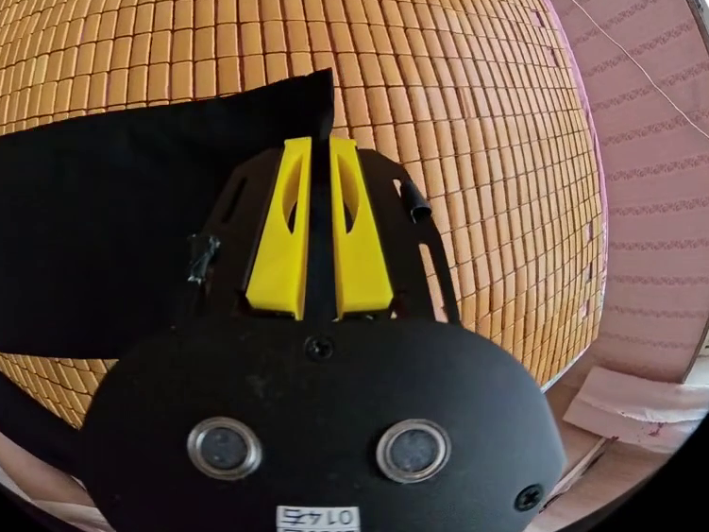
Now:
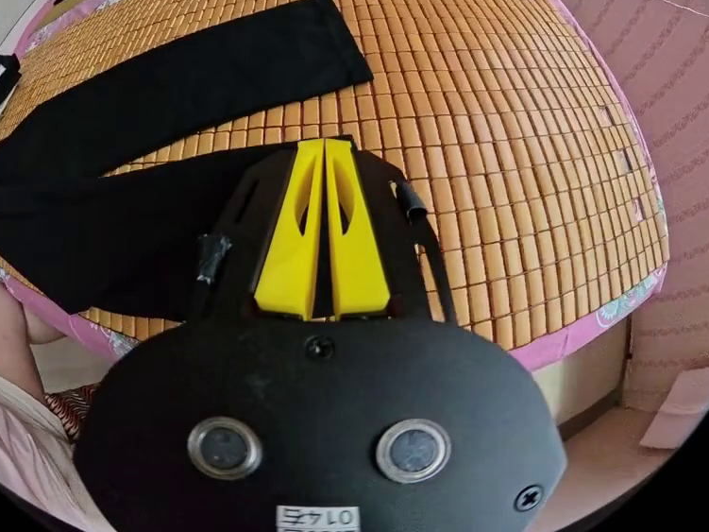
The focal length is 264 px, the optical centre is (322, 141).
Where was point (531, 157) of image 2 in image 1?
[524, 306]
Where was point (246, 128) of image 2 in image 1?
hidden
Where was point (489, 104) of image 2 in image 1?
[507, 260]
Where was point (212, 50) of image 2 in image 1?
[106, 177]
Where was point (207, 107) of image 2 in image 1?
[140, 313]
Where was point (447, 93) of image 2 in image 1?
[473, 257]
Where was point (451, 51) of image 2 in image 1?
[484, 181]
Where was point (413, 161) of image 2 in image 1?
hidden
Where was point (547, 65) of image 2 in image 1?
[560, 181]
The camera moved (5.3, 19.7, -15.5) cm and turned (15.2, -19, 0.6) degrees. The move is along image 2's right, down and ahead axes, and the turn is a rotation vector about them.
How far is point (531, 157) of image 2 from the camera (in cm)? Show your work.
Same point in image 1: (524, 306)
Lens distortion: too large to triangulate
Depth by eye ≈ 22.3 cm
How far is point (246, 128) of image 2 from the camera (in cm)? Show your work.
Same point in image 1: hidden, so can't triangulate
Depth by eye ≈ 27.6 cm
